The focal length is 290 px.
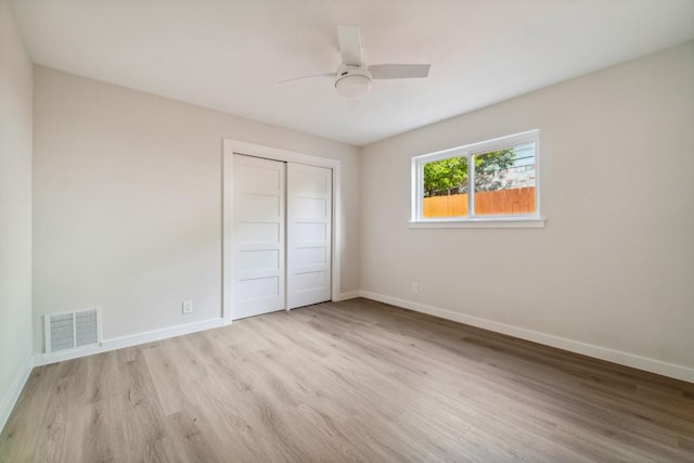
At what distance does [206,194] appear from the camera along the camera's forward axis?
3.20 meters

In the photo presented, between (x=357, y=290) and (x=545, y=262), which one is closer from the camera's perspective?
(x=545, y=262)

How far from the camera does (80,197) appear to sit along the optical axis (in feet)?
8.24

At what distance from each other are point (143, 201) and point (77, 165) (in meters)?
0.55

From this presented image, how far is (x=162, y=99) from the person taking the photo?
2.91 meters

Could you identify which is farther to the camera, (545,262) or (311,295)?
(311,295)

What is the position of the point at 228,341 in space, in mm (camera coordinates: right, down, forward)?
(-1198, 1105, 2881)

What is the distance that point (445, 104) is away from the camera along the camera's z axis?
3090 millimetres

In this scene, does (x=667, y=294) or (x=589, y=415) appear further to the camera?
(x=667, y=294)

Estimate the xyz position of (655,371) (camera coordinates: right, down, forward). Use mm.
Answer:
(2364, 1072, 2188)

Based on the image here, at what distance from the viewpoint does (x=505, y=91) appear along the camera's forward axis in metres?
2.79

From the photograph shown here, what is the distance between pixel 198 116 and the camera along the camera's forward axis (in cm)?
314

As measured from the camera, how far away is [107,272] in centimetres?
263

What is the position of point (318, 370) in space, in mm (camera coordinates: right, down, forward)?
(-229, 1108, 2279)

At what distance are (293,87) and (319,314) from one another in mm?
2684

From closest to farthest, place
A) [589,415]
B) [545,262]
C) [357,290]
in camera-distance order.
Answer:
[589,415], [545,262], [357,290]

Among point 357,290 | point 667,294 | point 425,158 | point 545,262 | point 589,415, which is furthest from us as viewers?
point 357,290

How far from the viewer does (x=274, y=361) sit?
7.97 feet

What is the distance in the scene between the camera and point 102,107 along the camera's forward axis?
2.61 meters

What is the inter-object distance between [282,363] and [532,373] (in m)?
1.99

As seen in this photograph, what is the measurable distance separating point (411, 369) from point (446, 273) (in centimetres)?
157

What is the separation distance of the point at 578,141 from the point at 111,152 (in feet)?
14.0

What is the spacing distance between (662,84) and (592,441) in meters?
2.58
